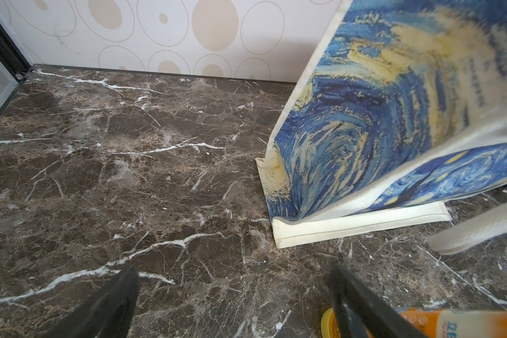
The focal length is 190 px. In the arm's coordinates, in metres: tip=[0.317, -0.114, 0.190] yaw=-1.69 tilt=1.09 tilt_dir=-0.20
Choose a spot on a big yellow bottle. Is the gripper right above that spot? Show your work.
Big yellow bottle: pixel (438, 323)
Going straight down, the gripper lands at: (212, 297)
Error right in the image ≈ 0.147 m
Error up in the image ≈ -0.022 m
Image right, in the arm's axes = (cos(yaw), sin(yaw)) = (cos(-1.69), sin(-1.69)) = (-0.119, -0.993)
Image up, in the arm's axes = (-sin(yaw), cos(yaw)) = (0.993, -0.119)
Move = error right · image right + error up · image up = 0.147 · (-0.119, -0.993) + (-0.022) · (0.993, -0.119) = (-0.039, -0.143) m
Goal = tip + move = (0.317, -0.114) + (-0.039, -0.143) = (0.278, -0.257) m
Length of the move = √((-0.039)² + (-0.143)²) = 0.148 m
Lined up (within 0.02 m)? 0.148 ≥ 0.02, so no
